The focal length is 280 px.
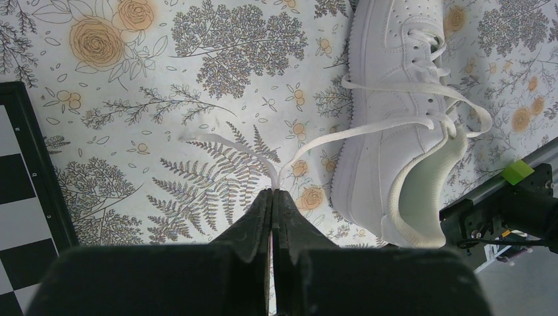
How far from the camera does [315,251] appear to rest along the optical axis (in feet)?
0.107

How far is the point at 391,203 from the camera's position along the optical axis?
25.2cm

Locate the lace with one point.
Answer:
[368,128]

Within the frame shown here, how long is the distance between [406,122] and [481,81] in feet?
0.801

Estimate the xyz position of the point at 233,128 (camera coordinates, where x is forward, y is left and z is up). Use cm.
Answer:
(28.5, 4.7, 3.3)

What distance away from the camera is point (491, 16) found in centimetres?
37.7

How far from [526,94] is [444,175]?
294mm

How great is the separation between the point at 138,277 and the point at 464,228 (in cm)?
49.3

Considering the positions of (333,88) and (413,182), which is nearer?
(413,182)

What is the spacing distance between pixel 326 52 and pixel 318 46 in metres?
0.010

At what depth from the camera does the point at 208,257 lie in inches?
1.26

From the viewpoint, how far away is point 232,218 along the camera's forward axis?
301 millimetres

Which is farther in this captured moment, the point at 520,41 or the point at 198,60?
the point at 520,41

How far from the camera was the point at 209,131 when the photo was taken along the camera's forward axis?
0.910ft

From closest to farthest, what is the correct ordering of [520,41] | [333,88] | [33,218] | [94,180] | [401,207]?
1. [33,218]
2. [94,180]
3. [401,207]
4. [333,88]
5. [520,41]

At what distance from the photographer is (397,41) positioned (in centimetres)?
25.9

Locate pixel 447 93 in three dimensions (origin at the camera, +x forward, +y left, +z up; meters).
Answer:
(0.238, -0.141, 0.057)

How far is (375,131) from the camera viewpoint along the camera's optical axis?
10.45 inches
